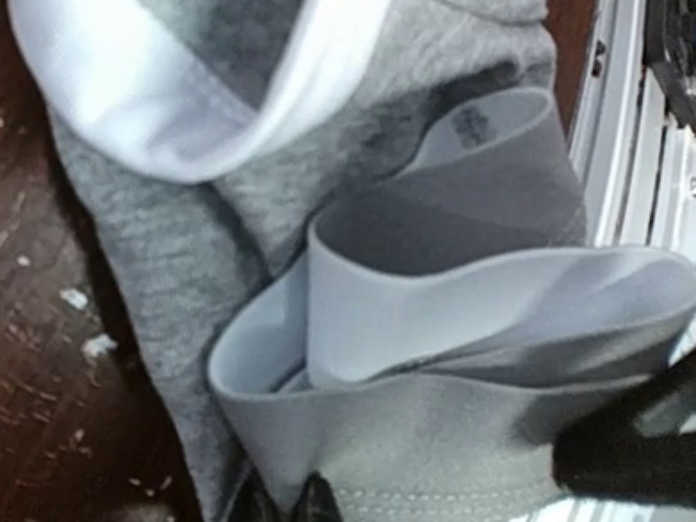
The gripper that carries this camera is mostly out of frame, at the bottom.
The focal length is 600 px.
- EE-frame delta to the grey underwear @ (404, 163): 0.019 m to the right, 0.052 m up, 0.026 m forward.
